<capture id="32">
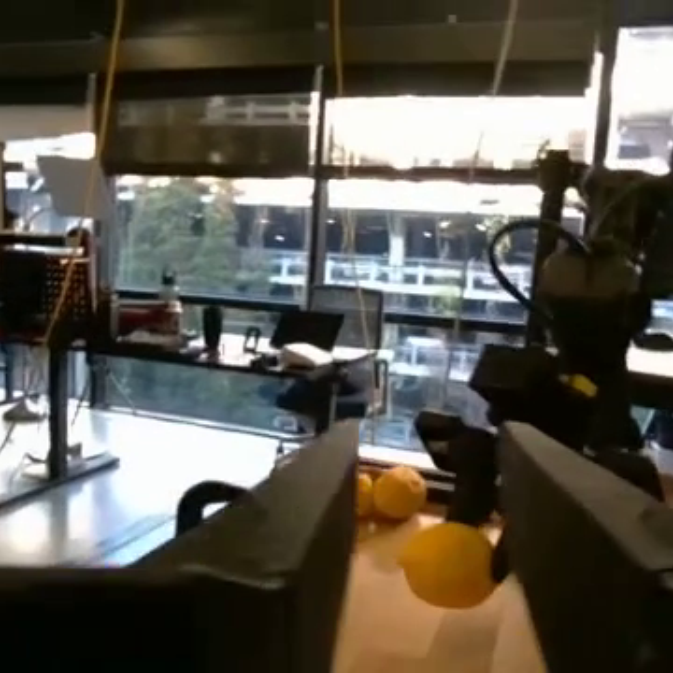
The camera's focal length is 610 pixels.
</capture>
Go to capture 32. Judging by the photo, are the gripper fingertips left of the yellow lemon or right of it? Left
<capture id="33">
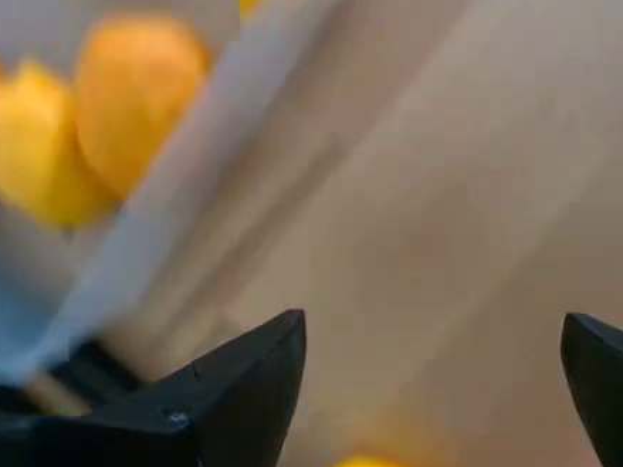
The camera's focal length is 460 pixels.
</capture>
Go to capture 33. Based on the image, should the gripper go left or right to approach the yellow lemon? Left
